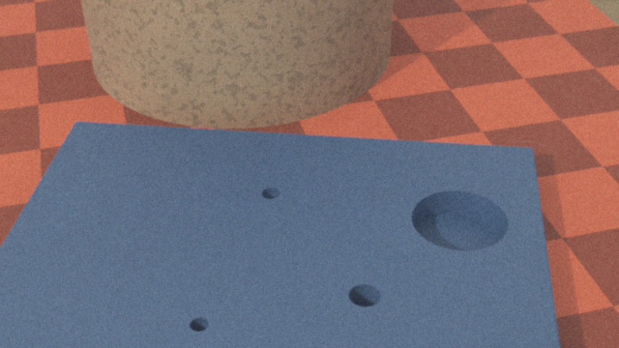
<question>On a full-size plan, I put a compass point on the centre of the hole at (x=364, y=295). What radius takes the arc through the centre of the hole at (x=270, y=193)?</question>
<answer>Around 5.3cm.</answer>
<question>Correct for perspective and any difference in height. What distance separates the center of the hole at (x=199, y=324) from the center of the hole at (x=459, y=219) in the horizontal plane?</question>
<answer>Around 8.5cm.</answer>
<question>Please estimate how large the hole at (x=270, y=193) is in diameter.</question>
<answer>Around 0.6cm.</answer>
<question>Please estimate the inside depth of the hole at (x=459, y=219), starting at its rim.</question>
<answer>Around 0.9cm.</answer>
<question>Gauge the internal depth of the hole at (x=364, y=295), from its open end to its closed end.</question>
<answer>Around 0.7cm.</answer>
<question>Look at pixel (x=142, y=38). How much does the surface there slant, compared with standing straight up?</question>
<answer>Around 1°.</answer>
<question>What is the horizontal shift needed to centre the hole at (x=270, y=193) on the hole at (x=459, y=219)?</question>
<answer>Around 5.8cm.</answer>
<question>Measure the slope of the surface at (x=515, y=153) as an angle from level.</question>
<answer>Around 0°.</answer>
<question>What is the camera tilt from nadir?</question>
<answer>Around 54°.</answer>
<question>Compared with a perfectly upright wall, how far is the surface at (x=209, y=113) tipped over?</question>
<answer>Around 1°.</answer>
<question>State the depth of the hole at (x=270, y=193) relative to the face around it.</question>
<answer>Around 0.3cm.</answer>
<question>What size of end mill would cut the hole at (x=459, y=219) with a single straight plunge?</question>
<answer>Around 2.8cm.</answer>
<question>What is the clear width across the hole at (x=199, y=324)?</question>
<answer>Around 0.5cm.</answer>
